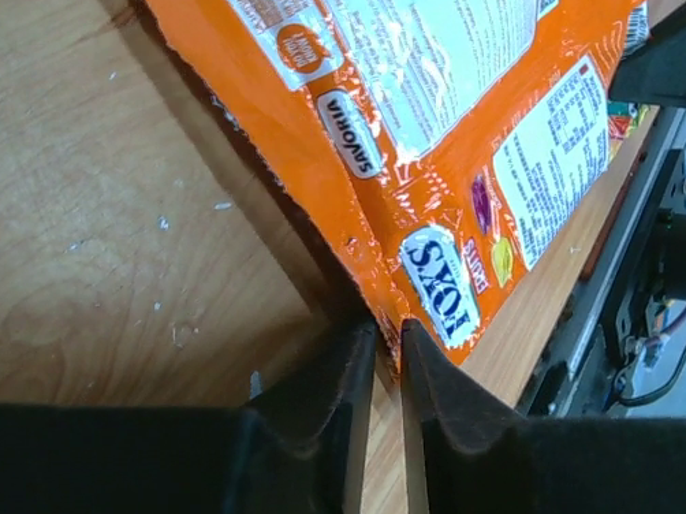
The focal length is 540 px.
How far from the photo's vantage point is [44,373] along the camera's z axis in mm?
94

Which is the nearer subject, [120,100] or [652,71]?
[120,100]

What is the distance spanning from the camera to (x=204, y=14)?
0.103m

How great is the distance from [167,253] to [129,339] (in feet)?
0.059

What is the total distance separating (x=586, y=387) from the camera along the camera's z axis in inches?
12.16

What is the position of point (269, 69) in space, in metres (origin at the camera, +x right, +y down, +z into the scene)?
(-0.015, -0.039, 0.112)

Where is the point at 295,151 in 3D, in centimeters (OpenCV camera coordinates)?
(-1.0, -2.3, 11.9)

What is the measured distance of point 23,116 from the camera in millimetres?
89

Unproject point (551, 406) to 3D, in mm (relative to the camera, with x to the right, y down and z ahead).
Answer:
(110, 79, 273)

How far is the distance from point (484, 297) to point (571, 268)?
0.133 metres

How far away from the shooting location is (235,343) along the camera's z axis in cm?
12.2

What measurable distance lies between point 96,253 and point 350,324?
0.061 meters

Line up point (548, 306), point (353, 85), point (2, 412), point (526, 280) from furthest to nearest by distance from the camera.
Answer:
point (548, 306)
point (526, 280)
point (353, 85)
point (2, 412)

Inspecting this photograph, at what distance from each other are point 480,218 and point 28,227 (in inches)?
4.44

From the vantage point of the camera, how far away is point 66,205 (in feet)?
0.310

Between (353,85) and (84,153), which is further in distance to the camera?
(353,85)

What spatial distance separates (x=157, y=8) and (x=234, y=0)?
0.049ft

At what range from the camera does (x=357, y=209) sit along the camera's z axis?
0.133 metres

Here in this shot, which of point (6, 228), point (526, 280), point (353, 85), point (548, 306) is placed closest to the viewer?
point (6, 228)

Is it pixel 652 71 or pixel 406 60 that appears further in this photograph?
pixel 652 71

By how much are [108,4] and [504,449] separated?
0.098 meters

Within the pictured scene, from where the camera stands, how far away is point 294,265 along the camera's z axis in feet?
0.437

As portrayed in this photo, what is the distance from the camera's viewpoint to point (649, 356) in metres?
0.405
